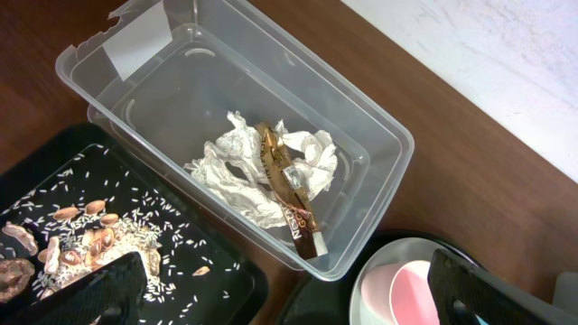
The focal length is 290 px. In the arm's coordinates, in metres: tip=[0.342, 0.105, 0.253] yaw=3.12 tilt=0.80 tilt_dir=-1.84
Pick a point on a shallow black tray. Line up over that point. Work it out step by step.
Shallow black tray: at (109, 175)
Spot straight below the gripper: (232, 259)
Gap right in the picture ~ -0.143 m
Gap up in the picture ~ 0.088 m
Picture right, in the arm's axes = (cos(yaw), sin(yaw)) = (cos(3.12), sin(3.12)) = (-1.000, 0.022)
Picture up, in the arm's axes = (-sin(yaw), cos(yaw)) = (-0.022, -1.000)
Move = gap right * picture right + gap up * picture up = -0.143 * (-1.000, 0.022) + 0.088 * (-0.022, -1.000) = (0.141, -0.091) m
Target = tip + move = (0.342, 0.105) + (0.141, -0.091) = (0.483, 0.014) m
Length of the move = sqrt(0.141**2 + (-0.091)**2) = 0.168 m
Already lined up (within 0.02 m)? 0.168 >= 0.02, so no
